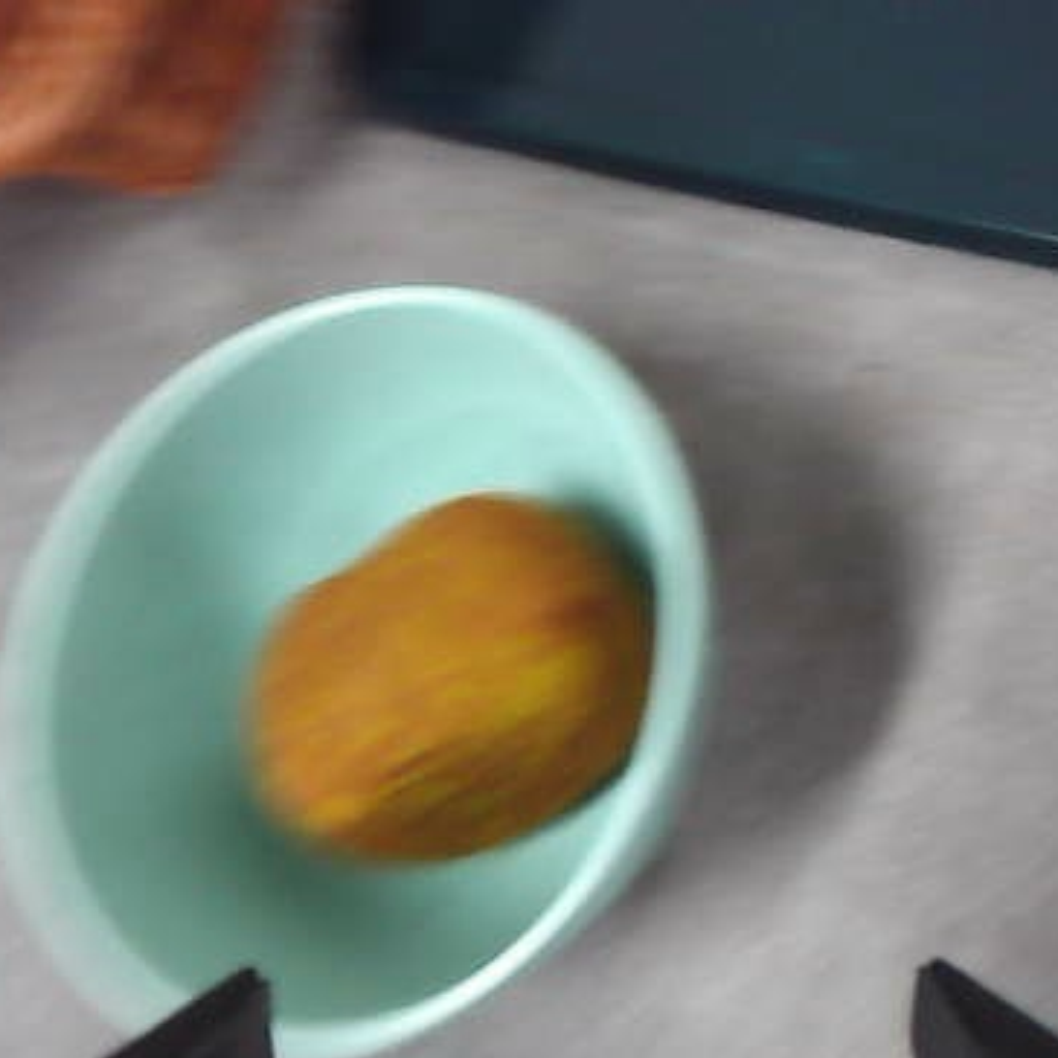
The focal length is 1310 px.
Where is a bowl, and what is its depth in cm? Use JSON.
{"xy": [361, 408], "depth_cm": 24.0}
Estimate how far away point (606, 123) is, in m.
0.27
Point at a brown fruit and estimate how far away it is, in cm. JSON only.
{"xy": [451, 690], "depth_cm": 20.6}
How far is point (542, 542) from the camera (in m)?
0.21
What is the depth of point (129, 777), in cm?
23.3
